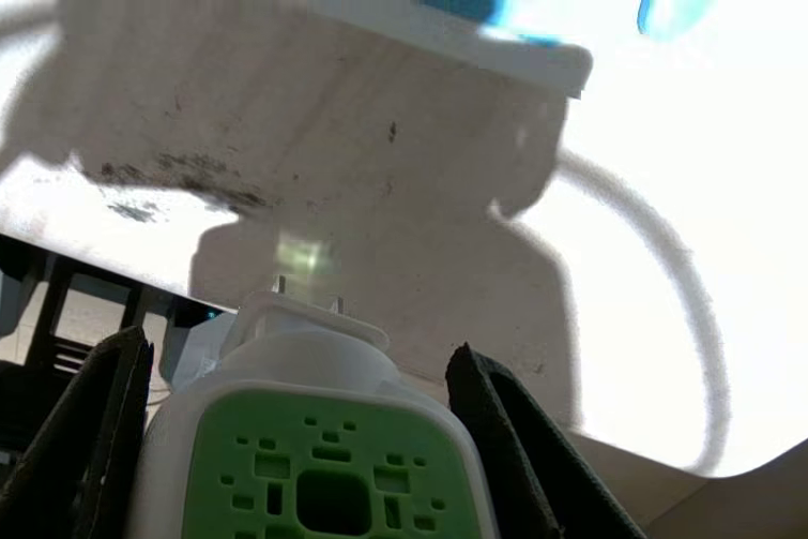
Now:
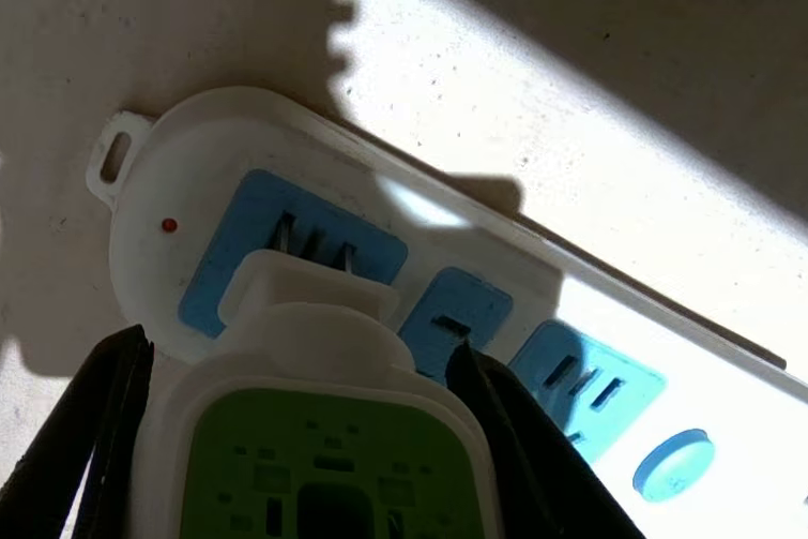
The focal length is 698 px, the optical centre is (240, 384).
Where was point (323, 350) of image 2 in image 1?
on the gripper
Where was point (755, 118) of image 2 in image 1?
out of view
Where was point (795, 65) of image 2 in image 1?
out of view
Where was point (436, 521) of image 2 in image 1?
on the gripper
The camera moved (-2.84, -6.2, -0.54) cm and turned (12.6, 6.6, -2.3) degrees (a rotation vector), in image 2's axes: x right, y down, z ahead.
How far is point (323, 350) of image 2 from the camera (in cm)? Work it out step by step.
Match in image 1: it moves with the camera, so can't triangulate
Estimated depth ~ 9.8 cm
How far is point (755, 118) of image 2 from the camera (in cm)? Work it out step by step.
Match in image 1: out of view, so can't triangulate
Estimated depth ~ 15.2 cm
